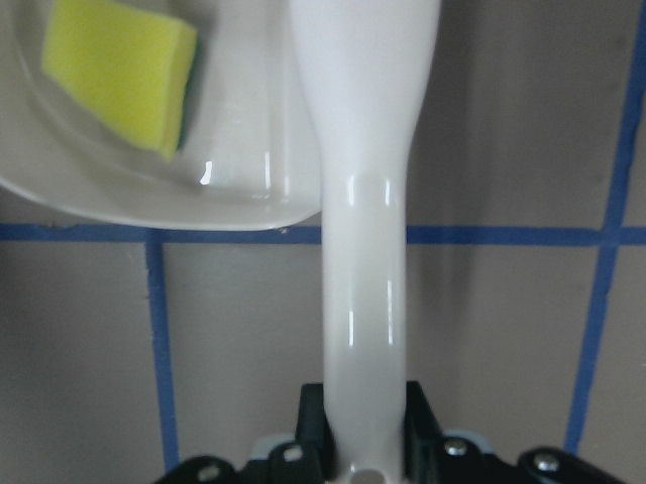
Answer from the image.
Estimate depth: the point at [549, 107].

About 0.225 meters

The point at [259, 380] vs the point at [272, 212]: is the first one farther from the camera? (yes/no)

Yes

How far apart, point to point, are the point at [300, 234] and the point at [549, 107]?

About 0.138 meters

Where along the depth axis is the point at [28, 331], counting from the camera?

About 0.273 meters

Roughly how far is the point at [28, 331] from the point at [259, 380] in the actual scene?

About 0.138 meters

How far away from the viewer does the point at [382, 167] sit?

About 0.128 meters

